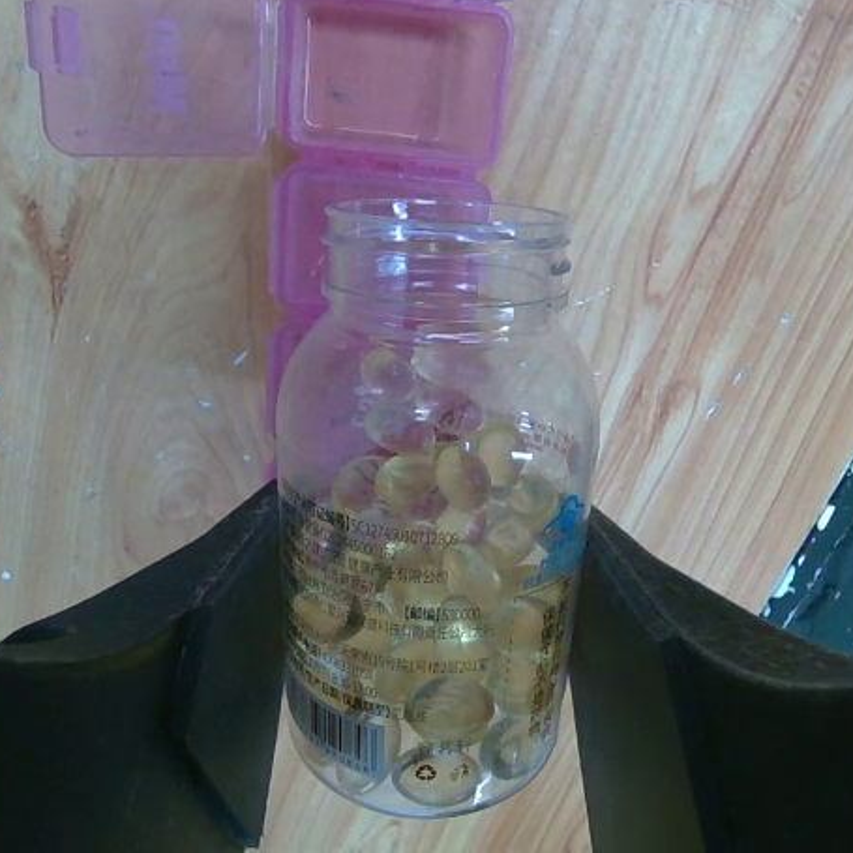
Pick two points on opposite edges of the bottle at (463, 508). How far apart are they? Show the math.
Actual size ~ 4.7 cm
Edge pixels: (282, 508), (587, 508)
Apparent size = 587 - 282 = 305 px
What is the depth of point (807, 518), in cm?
20.2
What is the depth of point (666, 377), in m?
0.178
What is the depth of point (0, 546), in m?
0.175
